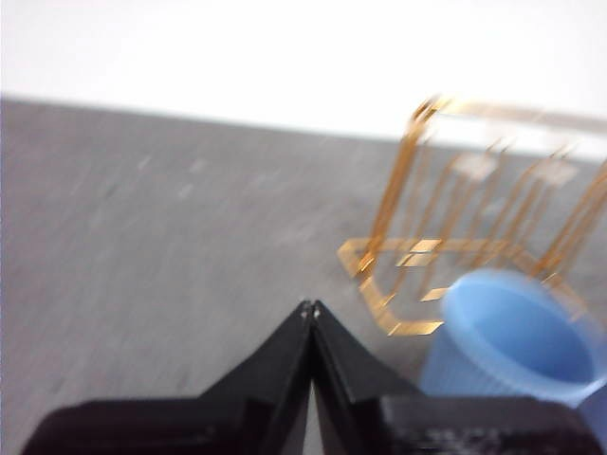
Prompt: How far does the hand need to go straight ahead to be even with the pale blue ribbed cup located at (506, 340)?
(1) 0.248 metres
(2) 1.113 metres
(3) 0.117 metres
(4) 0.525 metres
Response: (3)

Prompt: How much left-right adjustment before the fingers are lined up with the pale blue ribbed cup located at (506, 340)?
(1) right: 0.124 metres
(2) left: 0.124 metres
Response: (1)

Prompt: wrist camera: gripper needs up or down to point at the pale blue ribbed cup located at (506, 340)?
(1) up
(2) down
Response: (2)

